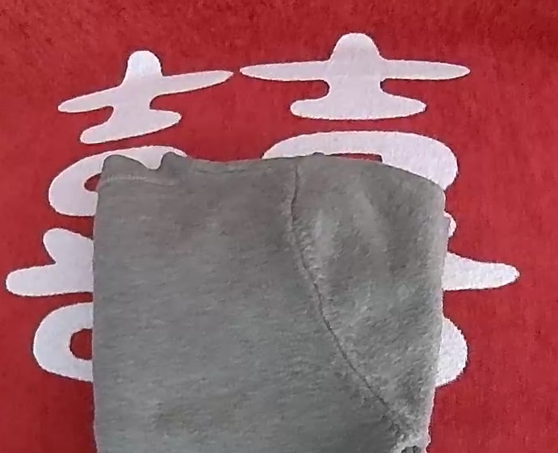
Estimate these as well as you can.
**Question:** how far is pixel column 264, row 187 from the garment at column 256, row 362 in real life
Answer in cm.
**Answer:** Best guess: 12.2 cm.

**Question:** Distance of the garment at column 256, row 362 from the lens in cm?
**Answer:** The depth is 29.0 cm.

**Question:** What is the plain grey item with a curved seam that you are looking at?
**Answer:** It is a folded garment.

**Question:** What is the depth value of pixel column 494, row 355 in cm?
**Answer:** Maybe 31.4 cm.

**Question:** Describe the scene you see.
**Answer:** A folded grey piece of clothing lies on a bright red fabric surface. The red fabric has a large white Chinese-style character pattern, which the clothing partly covers.

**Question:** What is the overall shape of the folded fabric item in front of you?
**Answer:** Roughly rectangular

